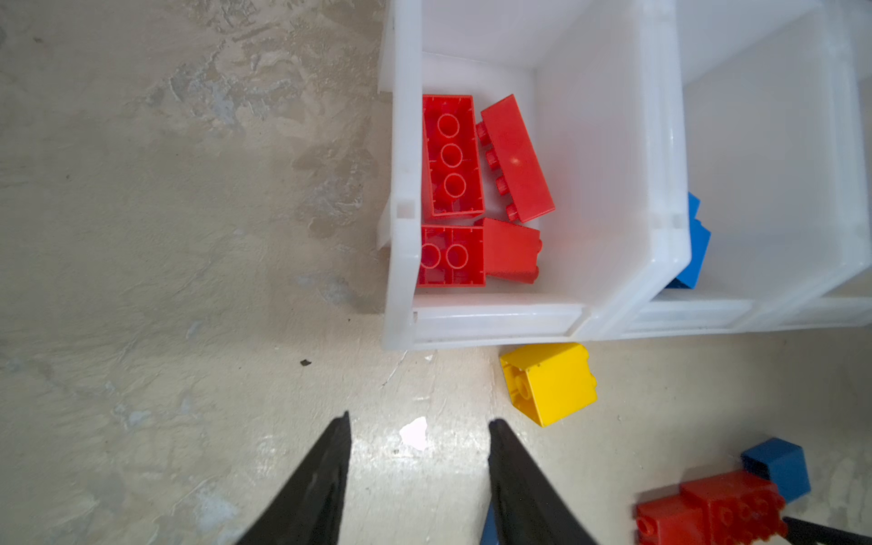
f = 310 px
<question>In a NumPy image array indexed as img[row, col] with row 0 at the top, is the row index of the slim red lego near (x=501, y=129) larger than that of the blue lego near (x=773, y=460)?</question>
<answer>no</answer>
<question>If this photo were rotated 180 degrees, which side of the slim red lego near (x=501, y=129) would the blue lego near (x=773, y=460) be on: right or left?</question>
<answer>left</answer>
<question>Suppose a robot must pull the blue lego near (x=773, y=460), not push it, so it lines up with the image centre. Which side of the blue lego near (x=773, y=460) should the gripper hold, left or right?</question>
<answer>left</answer>
